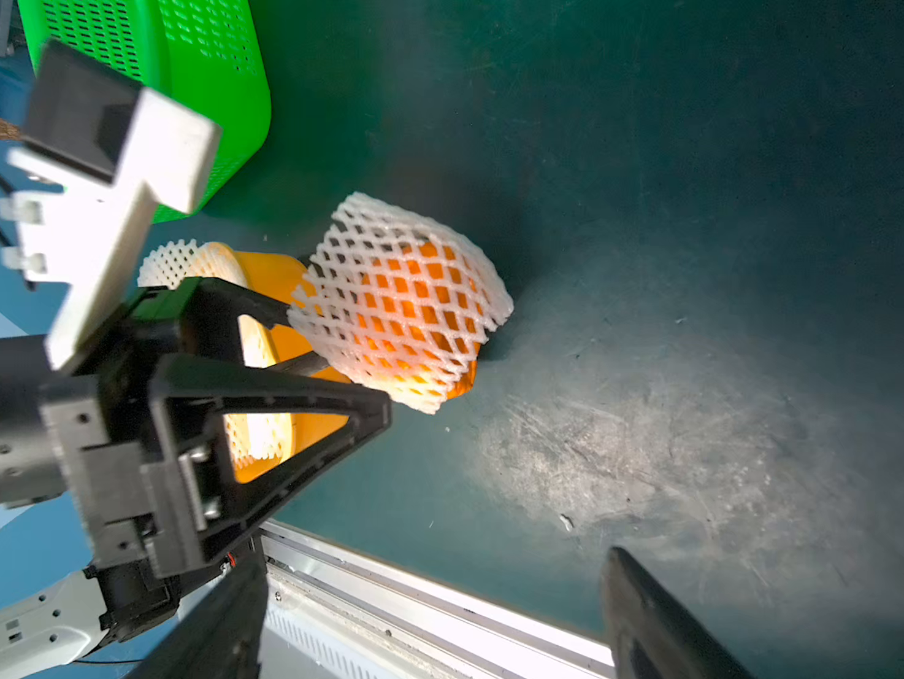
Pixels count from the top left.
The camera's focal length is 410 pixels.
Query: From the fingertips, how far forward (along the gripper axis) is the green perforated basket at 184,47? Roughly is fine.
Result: 0.25 meters
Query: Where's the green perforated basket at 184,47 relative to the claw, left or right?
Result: left
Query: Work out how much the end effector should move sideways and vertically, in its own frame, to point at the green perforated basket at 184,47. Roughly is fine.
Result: 0.16 meters to the left, then 0.13 meters up
